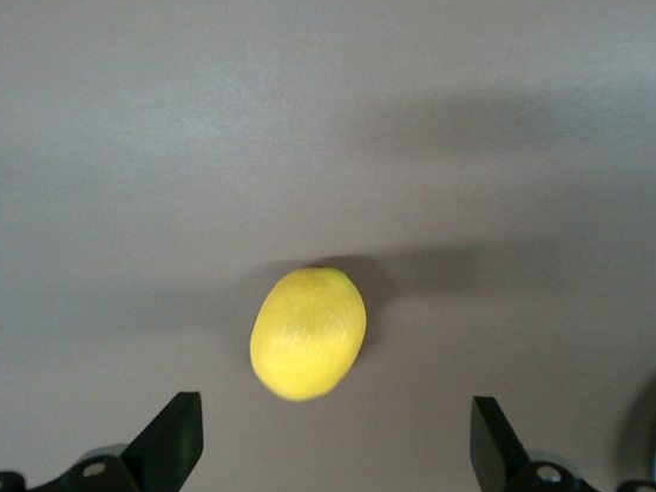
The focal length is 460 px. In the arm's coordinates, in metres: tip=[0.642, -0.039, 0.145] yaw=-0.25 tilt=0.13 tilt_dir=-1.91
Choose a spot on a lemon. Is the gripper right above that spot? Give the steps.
Lemon: pixel (309, 333)
Going straight down, the gripper lands at: (348, 325)
Error right in the image ≈ -0.020 m
Error up in the image ≈ -0.002 m
Image right, in the arm's axes = (cos(yaw), sin(yaw)) = (cos(-0.25), sin(-0.25)) = (0.969, -0.247)
Image up, in the arm's axes = (-sin(yaw), cos(yaw)) = (0.247, 0.969)
Move = error right * image right + error up * image up = -0.020 * (0.969, -0.247) + (-0.002) * (0.247, 0.969) = (-0.020, 0.003) m
Target = tip + move = (0.642, -0.039) + (-0.020, 0.003) = (0.622, -0.036) m
Length of the move = sqrt((-0.020)^2 + 0.003^2) = 0.02022 m
Lined up (within 0.02 m)? 0.02022 >= 0.02, so no
